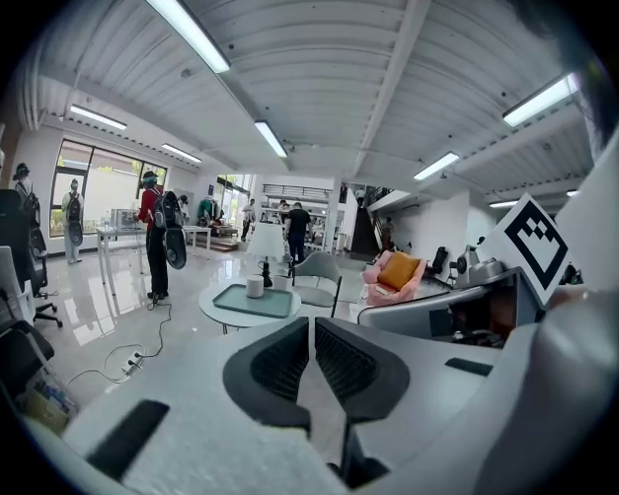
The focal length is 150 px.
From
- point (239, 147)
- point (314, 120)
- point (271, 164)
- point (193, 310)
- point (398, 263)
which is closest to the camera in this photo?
point (193, 310)

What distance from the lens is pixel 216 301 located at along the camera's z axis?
0.560 m

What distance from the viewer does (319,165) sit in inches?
155.19

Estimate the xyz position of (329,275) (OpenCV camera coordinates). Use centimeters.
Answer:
(20.6, 29.5, 153.5)

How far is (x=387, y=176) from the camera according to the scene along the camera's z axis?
386.9 centimetres

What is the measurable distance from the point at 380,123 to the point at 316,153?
1748 millimetres

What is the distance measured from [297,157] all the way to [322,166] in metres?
0.779

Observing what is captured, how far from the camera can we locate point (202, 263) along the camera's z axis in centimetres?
282.8

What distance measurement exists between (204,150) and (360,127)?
354.9 centimetres

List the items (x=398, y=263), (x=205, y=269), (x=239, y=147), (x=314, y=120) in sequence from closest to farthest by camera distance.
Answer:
(x=398, y=263) → (x=314, y=120) → (x=205, y=269) → (x=239, y=147)

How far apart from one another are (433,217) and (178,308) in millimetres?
6854

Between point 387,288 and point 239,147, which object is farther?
point 239,147

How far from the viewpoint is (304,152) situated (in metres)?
3.271

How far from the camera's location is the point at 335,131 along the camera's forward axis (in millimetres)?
2303

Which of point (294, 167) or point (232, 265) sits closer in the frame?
point (232, 265)

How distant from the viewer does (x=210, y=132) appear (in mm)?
2354

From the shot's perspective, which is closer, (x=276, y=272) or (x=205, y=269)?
(x=205, y=269)

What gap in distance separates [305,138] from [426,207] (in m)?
4.987

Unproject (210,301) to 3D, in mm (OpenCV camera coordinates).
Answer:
(-428, 235, 560)

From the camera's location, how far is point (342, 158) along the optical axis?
3.312 metres

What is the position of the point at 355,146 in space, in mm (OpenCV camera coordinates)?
(957, -2092, 2652)

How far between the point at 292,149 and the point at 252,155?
1633 millimetres

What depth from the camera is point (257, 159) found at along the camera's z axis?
379.3 cm
